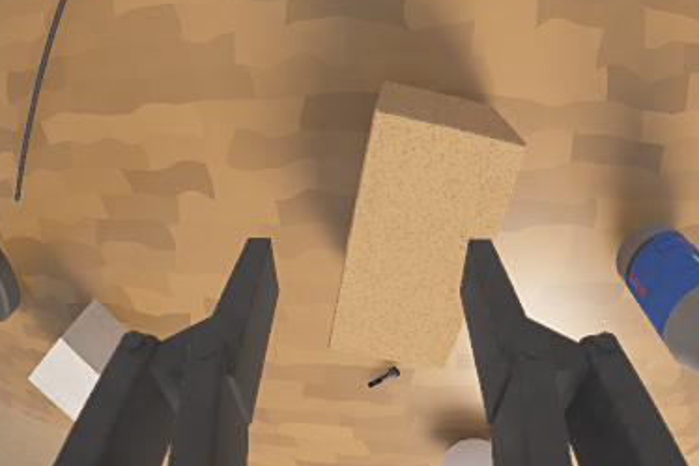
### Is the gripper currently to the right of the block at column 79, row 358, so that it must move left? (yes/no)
Yes.

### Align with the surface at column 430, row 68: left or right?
Confirmed: right.

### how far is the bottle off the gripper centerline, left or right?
Approximately 146 millimeters to the right.

